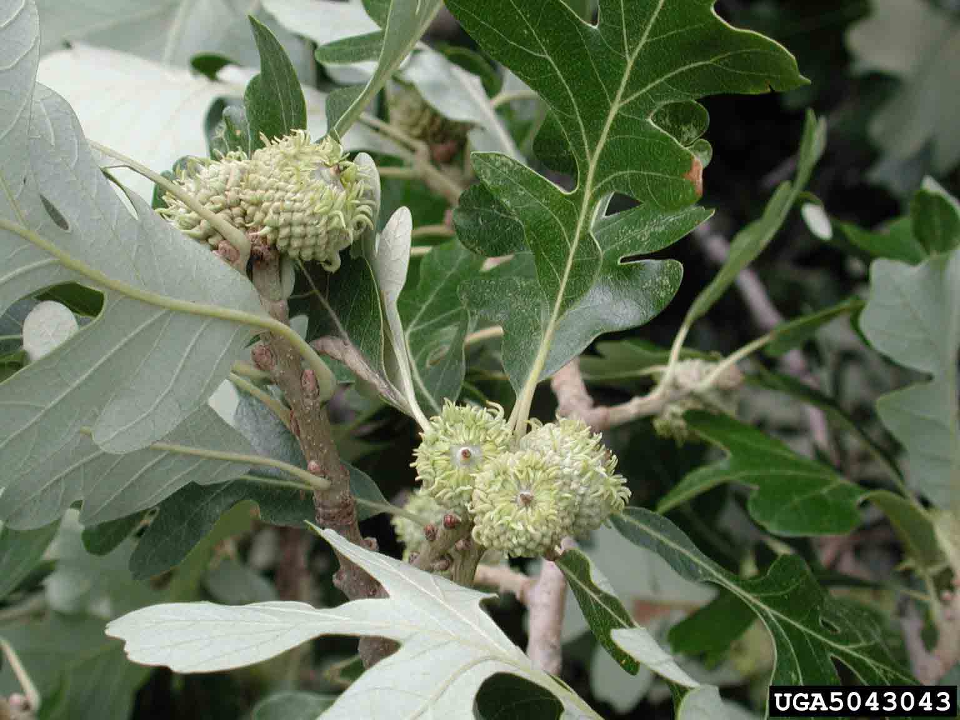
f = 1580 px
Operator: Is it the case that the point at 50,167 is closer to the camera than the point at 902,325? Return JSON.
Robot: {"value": true}
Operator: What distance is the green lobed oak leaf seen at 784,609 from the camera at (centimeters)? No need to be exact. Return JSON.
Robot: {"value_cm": 36}
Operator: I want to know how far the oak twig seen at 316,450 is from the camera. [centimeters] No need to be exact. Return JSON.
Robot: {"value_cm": 33}
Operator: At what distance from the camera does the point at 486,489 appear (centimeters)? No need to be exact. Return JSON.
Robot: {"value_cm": 31}
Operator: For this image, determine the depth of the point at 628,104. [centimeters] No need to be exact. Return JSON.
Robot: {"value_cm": 34}
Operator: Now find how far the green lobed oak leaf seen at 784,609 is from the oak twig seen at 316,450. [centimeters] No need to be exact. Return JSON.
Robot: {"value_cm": 11}
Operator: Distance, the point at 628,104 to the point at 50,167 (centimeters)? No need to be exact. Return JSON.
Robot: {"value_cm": 12}
